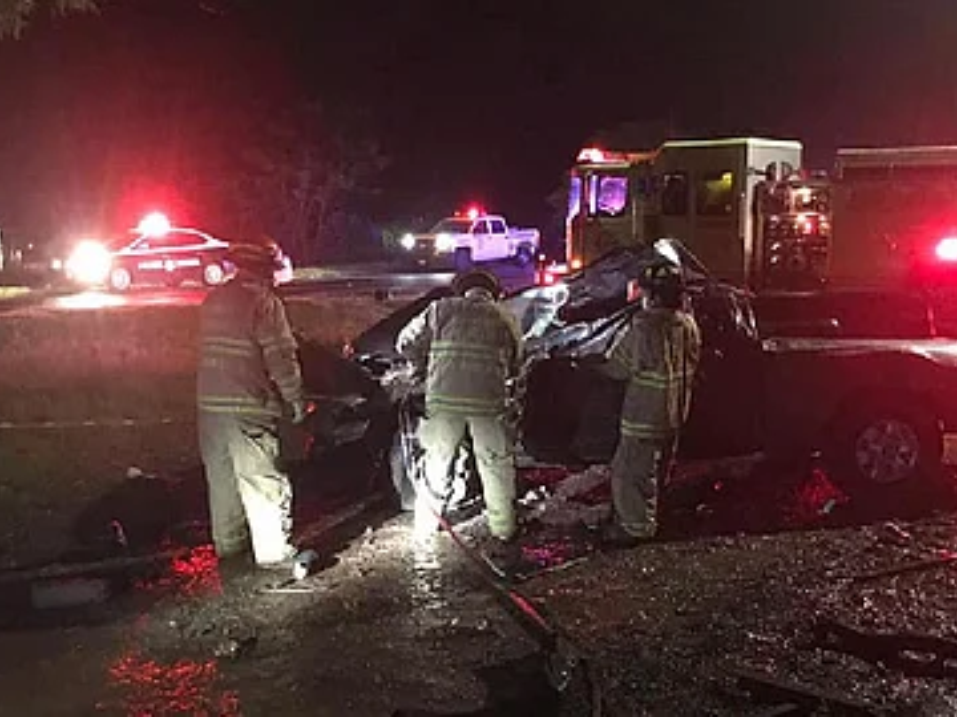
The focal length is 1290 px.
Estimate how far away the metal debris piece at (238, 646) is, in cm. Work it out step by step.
Opposite edges: (215, 649), (256, 646)
Actual size ≈ 18.9 cm
Size in the image = √((256 − 215)² + (649 − 646)²) = 41 px
Depth = focal length × actual size ÷ size in the image = 1290 × 18.9 ÷ 41 = 594.7 cm
